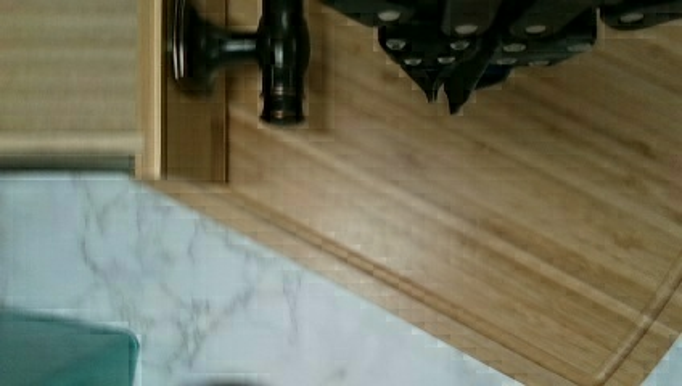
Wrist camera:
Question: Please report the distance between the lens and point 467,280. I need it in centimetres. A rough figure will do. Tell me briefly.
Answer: About 32 cm from the camera.

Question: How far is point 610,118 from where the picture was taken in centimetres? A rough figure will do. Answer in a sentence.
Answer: It's roughly 31 cm from the lens.

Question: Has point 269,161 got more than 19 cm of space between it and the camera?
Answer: Yes.

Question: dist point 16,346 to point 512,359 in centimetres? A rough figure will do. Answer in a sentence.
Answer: They're about 31 cm apart.

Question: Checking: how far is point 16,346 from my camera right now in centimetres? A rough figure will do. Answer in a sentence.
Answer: The depth is 30 cm.

